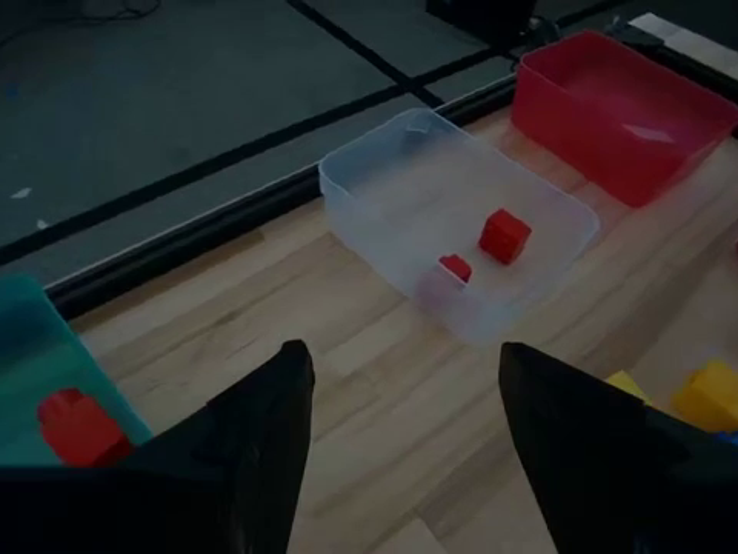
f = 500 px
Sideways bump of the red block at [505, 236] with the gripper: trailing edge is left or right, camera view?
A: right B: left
B
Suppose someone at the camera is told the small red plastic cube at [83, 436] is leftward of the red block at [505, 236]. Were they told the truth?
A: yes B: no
A
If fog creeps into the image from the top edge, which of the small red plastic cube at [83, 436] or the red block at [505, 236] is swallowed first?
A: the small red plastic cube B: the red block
B
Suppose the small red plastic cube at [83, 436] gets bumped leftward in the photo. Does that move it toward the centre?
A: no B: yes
A
